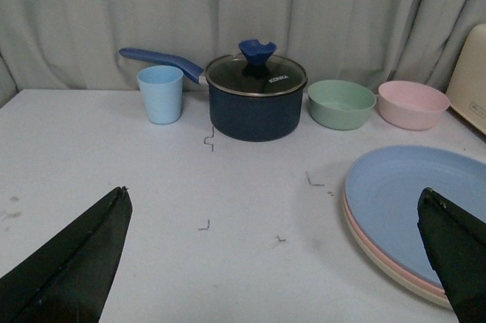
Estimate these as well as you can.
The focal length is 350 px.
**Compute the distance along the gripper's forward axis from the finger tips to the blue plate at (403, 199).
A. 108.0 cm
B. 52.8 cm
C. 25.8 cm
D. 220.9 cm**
C.

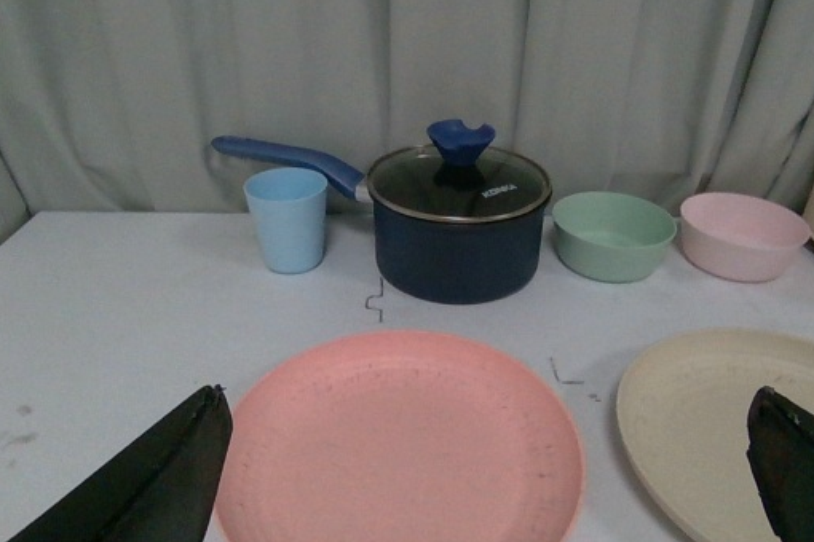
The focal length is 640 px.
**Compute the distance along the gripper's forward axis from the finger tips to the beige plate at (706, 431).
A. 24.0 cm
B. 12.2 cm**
A.

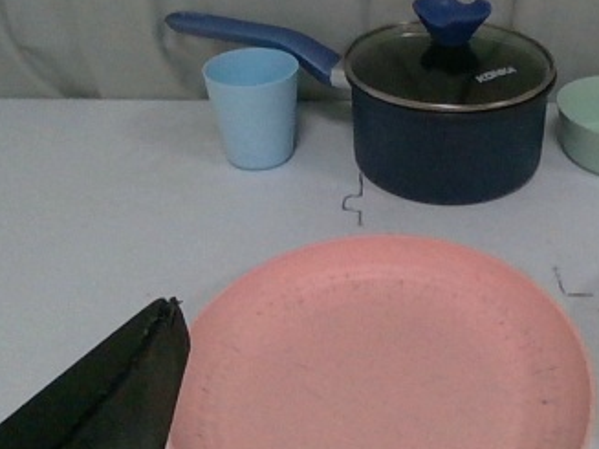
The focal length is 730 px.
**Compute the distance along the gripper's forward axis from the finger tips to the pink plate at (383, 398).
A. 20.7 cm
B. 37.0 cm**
A.

